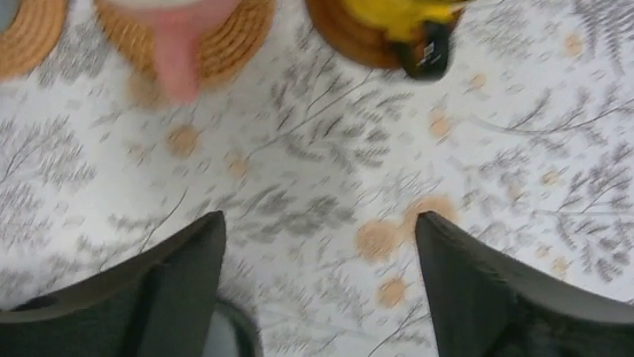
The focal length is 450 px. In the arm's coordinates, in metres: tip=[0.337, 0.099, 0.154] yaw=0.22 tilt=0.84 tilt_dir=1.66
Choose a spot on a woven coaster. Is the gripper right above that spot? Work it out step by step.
Woven coaster: at (6, 57)
Where the gripper would land: (291, 186)
Offset right in the image ≈ -0.167 m
Offset up in the image ≈ 0.078 m
Image right, in the arm's axes = (cos(yaw), sin(yaw)) = (cos(0.22), sin(0.22)) = (0.976, 0.218)
Image up, in the arm's axes = (-sin(yaw), cos(yaw)) = (-0.218, 0.976)
Move = offset right · image right + offset up · image up = -0.167 · (0.976, 0.218) + 0.078 · (-0.218, 0.976) = (-0.180, 0.040) m
New position = tip + move = (0.337, 0.099) + (-0.180, 0.040) = (0.157, 0.139) m
Distance to move = √((-0.180)² + 0.040²) = 0.184 m
Lined up (within 0.02 m)? 0.184 ≥ 0.02, so no
